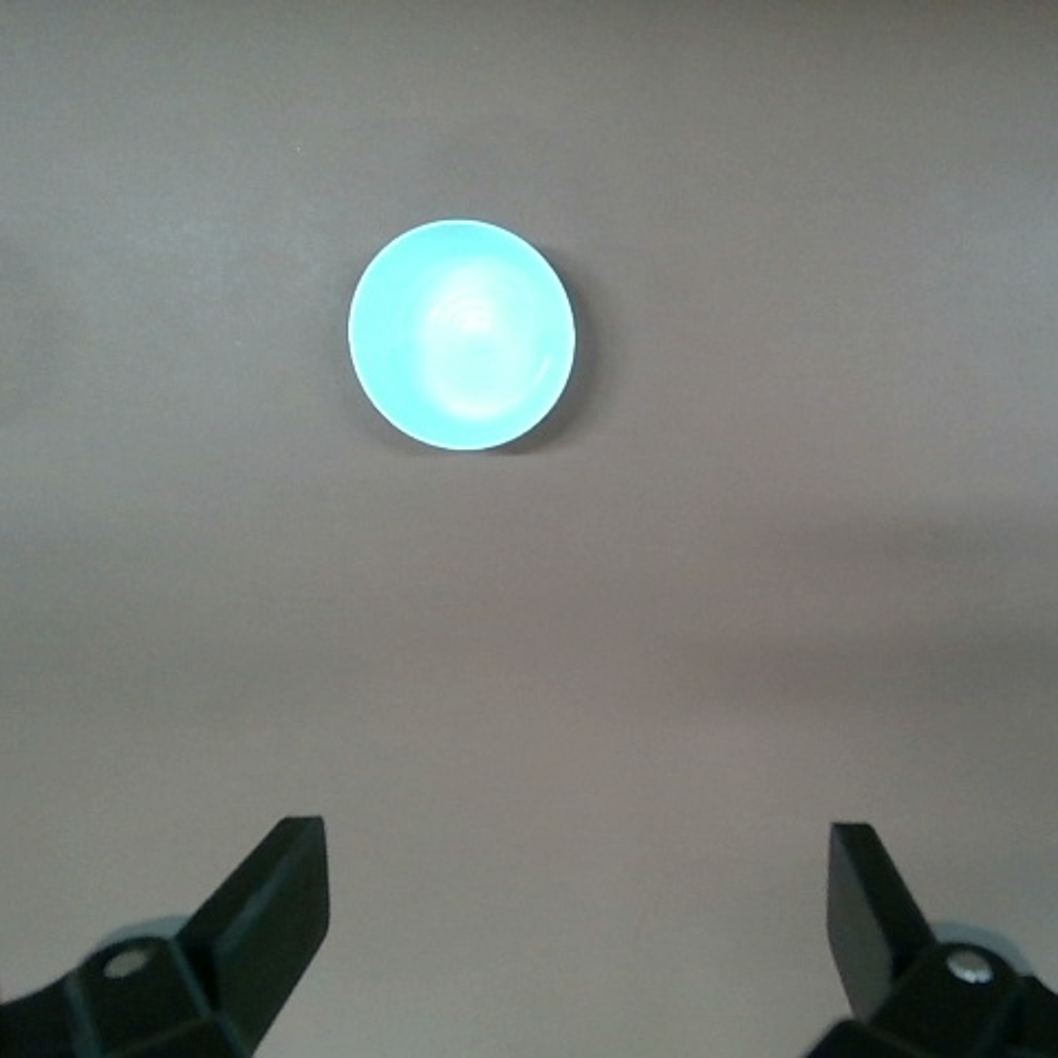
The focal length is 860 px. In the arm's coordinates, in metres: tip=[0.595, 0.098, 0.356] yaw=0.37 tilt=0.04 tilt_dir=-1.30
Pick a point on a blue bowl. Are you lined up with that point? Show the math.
Blue bowl: at (461, 336)
Going straight down, the gripper lands at: (621, 537)
Error right in the image ≈ -0.090 m
Error up in the image ≈ 0.119 m
Image right, in the arm's axes = (cos(yaw), sin(yaw)) = (cos(0.37), sin(0.37)) = (0.932, 0.362)
Image up, in the arm's axes = (-sin(yaw), cos(yaw)) = (-0.362, 0.932)
Move = error right × image right + error up × image up = -0.090 × (0.932, 0.362) + 0.119 × (-0.362, 0.932) = (-0.127, 0.078) m
Target = tip + move = (0.595, 0.098) + (-0.127, 0.078) = (0.468, 0.176) m
Length of the move = √((-0.127)² + 0.078²) = 0.149 m
Lined up (within 0.02 m)? 0.149 ≥ 0.02, so no
